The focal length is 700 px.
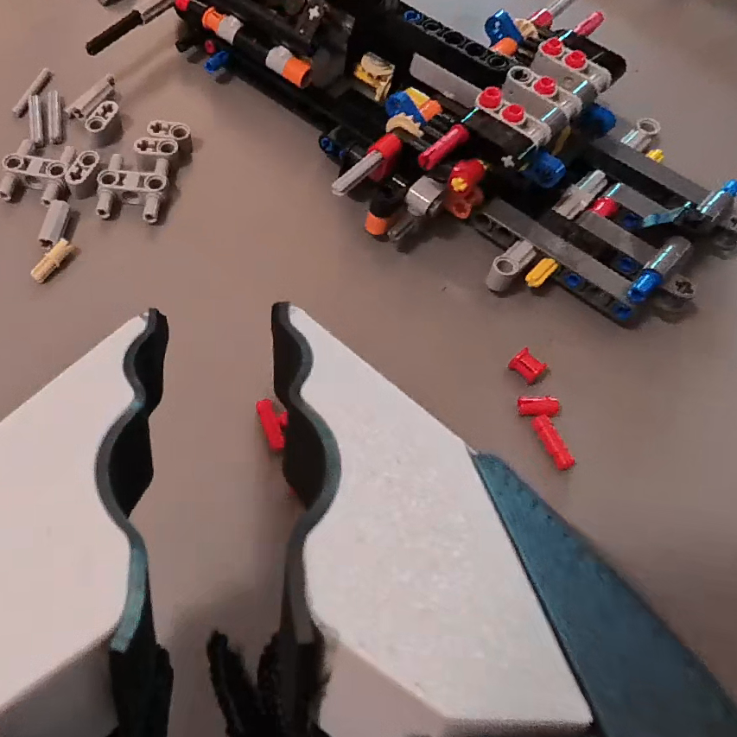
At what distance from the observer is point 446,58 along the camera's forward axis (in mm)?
229

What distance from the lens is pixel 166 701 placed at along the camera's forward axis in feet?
0.521

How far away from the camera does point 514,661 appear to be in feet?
0.234

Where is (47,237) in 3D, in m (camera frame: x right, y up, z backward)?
(-0.104, 0.042, -0.207)

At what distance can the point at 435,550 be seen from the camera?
0.082m

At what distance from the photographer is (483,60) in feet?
0.741

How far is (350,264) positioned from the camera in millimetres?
226

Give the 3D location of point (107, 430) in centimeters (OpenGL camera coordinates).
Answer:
(-3.8, -0.9, -9.3)

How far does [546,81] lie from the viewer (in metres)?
0.221

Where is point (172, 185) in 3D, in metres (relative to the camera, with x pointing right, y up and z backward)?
(-0.070, 0.062, -0.232)

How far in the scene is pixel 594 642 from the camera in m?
0.075

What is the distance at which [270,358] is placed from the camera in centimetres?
20.6
